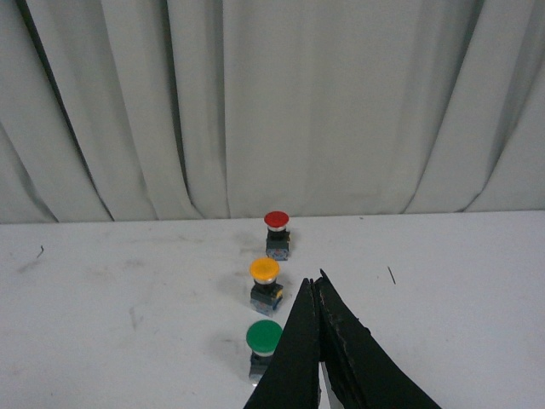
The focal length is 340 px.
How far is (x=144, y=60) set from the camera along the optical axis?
0.455 m

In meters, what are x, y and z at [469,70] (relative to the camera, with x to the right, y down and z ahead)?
(0.272, -0.192, 0.465)

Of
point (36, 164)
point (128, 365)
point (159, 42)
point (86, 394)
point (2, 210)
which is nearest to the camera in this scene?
point (86, 394)

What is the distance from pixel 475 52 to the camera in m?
0.452

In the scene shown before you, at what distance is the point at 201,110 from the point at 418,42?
31.6cm

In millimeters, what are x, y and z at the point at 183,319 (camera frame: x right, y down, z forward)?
(-120, 149, 454)

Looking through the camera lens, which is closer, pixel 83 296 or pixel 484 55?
pixel 484 55

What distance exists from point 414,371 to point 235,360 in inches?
8.07

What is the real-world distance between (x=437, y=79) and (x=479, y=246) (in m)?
0.282

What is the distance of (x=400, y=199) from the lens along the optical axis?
0.619 meters

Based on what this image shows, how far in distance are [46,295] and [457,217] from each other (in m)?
0.706

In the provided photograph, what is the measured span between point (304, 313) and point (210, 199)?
0.550 meters

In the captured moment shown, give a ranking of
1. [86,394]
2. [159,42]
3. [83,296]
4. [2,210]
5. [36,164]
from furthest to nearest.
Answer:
[2,210]
[36,164]
[83,296]
[159,42]
[86,394]

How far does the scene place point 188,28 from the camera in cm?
43.6

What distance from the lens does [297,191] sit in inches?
23.87

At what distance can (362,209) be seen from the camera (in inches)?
24.99

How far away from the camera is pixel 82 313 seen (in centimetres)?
46.7

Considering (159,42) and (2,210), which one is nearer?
(159,42)

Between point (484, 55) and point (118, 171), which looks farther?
point (118, 171)

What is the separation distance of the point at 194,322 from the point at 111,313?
12.0 cm

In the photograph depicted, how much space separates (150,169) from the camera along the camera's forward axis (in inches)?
22.02

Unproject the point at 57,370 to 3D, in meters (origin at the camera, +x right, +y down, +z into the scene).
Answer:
(-0.254, 0.191, 0.396)

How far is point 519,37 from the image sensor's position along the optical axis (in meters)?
0.451
